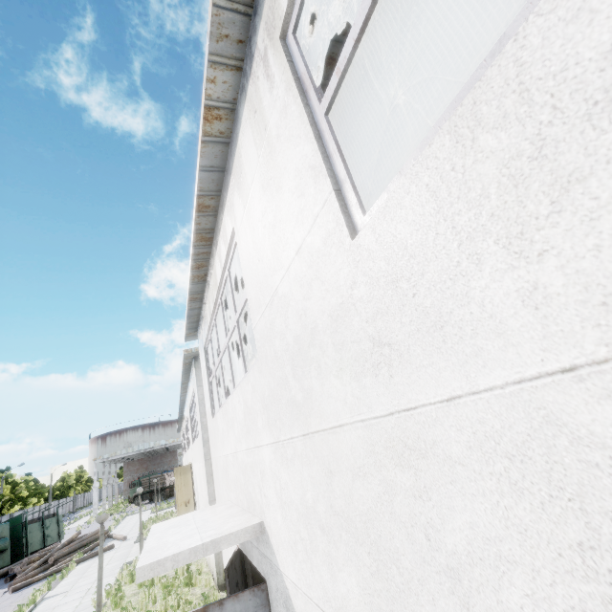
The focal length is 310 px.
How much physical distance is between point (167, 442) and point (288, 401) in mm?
58730

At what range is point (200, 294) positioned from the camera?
8.20 meters

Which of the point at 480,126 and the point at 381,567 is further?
the point at 381,567

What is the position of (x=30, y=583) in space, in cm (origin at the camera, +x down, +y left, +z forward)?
(1546, 1535, 1703)

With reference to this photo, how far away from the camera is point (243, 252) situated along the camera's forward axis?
4141mm

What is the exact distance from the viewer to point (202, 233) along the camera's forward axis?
6.02 m

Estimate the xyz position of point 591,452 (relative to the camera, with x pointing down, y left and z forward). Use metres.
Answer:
(0.40, -0.78, 0.84)

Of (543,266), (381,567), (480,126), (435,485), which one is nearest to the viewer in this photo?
(543,266)

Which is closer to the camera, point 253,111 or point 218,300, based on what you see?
point 253,111

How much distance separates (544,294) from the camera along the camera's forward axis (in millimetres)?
914

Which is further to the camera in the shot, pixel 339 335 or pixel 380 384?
pixel 339 335

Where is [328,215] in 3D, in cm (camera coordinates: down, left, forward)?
(-60, -15, 203)

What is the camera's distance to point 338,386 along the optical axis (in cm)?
206

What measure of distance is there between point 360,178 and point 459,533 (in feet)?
19.7

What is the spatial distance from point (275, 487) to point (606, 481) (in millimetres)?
3317

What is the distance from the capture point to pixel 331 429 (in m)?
2.19

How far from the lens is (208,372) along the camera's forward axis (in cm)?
889

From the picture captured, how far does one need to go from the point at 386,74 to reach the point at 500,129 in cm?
426

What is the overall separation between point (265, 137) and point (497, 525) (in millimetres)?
3333

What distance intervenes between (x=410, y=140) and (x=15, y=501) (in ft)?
260

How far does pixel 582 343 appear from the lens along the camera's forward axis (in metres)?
0.84

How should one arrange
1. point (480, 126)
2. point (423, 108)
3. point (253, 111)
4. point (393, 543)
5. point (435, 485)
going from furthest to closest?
1. point (423, 108)
2. point (253, 111)
3. point (393, 543)
4. point (435, 485)
5. point (480, 126)

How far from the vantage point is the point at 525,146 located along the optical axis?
0.94 meters
